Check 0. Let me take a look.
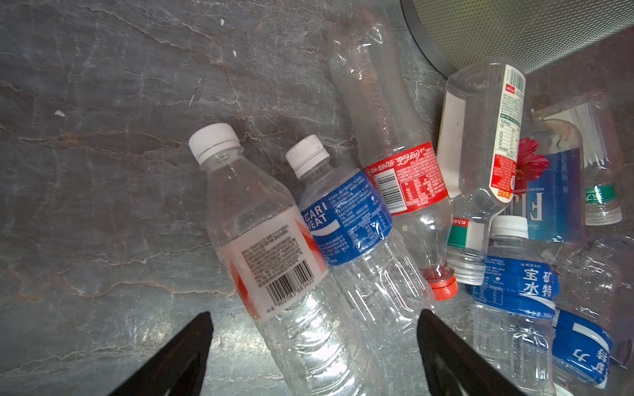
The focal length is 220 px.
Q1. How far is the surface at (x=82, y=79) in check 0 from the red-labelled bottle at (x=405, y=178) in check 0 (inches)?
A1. About 10.2 inches, straight-line.

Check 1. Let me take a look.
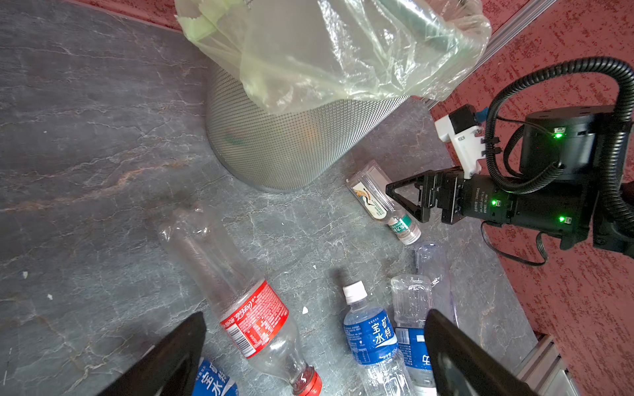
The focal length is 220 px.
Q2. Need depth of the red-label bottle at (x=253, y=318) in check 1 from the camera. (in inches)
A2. About 9.0 inches from the camera.

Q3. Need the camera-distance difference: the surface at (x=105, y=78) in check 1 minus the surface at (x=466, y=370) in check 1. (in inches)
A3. It's 9.4 inches farther away.

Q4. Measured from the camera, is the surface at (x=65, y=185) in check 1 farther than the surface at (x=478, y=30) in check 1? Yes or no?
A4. Yes.

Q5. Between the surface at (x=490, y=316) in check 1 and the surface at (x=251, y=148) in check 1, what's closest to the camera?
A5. the surface at (x=251, y=148) in check 1

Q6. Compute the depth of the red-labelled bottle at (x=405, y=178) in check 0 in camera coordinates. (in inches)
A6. Roughly 7.1 inches.

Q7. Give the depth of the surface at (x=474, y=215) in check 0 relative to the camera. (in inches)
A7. Close to 8.6 inches.

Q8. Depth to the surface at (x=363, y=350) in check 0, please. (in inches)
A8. 6.0 inches, roughly.

